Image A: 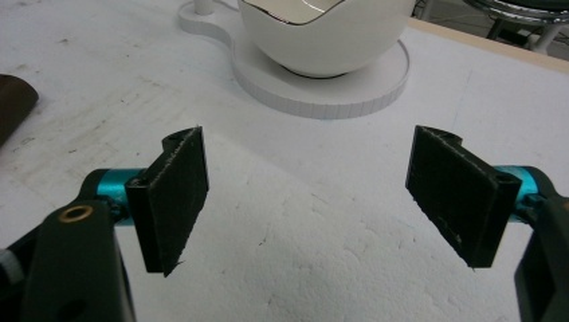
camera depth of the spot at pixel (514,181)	7.1 cm
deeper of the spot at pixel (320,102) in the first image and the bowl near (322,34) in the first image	The spot at pixel (320,102) in the first image
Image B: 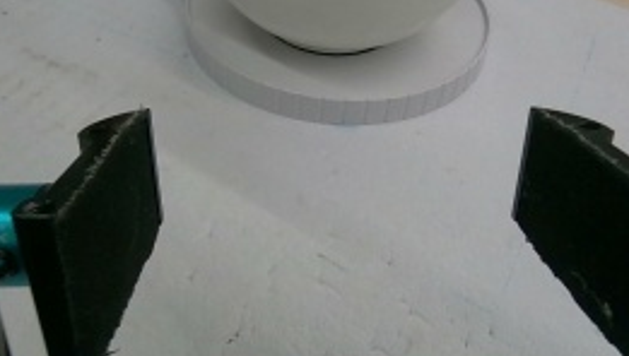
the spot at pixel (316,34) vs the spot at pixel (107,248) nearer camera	The spot at pixel (107,248)
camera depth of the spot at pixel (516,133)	25.1 cm
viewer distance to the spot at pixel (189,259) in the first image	15.8 cm
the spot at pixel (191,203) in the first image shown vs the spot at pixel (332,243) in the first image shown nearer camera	The spot at pixel (191,203) in the first image shown
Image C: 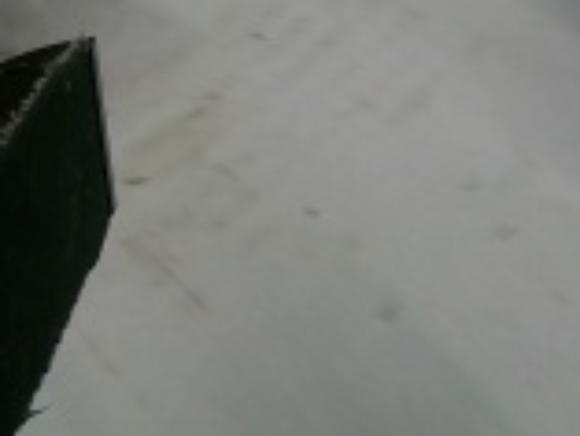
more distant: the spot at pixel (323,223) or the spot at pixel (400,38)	The spot at pixel (400,38)
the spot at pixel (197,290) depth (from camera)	18.3 cm
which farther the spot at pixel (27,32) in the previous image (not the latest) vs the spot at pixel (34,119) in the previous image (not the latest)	The spot at pixel (27,32) in the previous image (not the latest)
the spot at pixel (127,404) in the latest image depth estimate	17.0 cm
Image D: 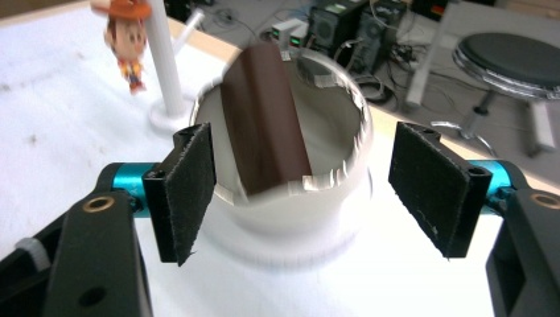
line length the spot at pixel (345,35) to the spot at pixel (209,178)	158.2 cm
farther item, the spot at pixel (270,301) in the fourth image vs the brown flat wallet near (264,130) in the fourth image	The spot at pixel (270,301) in the fourth image
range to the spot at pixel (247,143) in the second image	23.3 cm
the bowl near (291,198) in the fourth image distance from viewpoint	16.0 cm
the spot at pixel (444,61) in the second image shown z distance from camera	26.3 cm
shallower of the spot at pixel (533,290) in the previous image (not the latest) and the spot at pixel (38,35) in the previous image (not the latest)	The spot at pixel (533,290) in the previous image (not the latest)
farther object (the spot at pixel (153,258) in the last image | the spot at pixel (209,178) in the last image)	The spot at pixel (153,258) in the last image
